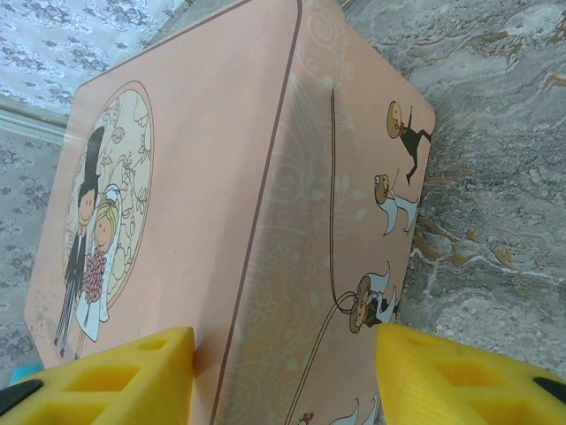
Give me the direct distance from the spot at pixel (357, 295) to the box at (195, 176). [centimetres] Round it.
roughly 7 cm

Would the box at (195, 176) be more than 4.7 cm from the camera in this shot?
Yes.

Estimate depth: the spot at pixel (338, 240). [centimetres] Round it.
I'd estimate 11 cm.

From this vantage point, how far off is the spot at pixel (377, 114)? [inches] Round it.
It's about 5 in away.

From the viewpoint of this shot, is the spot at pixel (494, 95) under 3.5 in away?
No.

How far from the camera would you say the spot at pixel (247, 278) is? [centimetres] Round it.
9 cm from the camera.

